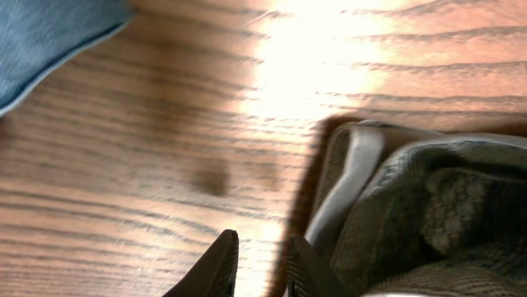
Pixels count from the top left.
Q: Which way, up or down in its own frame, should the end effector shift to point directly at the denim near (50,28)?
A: up
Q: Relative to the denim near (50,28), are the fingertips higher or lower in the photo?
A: lower
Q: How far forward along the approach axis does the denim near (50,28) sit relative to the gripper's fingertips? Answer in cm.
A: 1.5
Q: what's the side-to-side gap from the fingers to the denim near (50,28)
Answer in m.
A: left: 0.062
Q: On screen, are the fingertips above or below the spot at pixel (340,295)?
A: above
